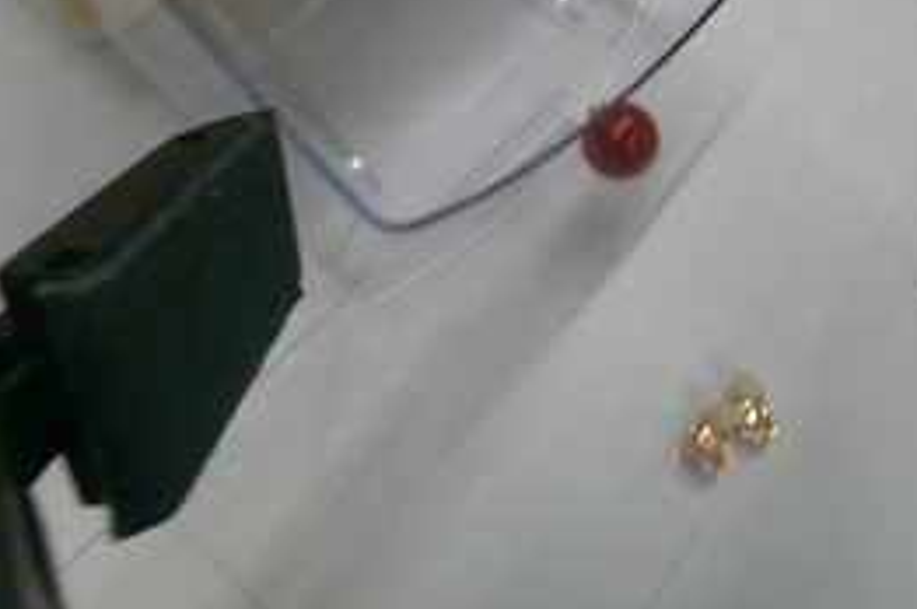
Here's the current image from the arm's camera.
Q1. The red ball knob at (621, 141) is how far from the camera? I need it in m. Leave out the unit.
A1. 0.16

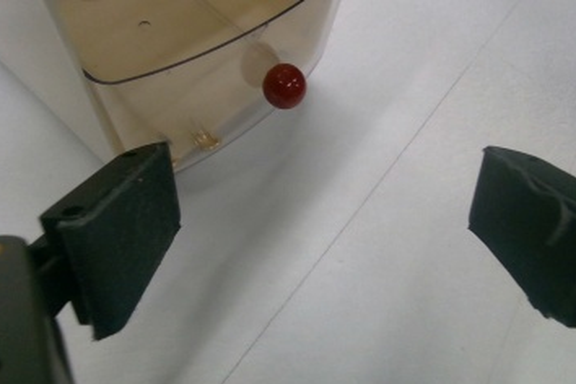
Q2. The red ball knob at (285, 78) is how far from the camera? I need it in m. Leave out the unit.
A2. 0.13

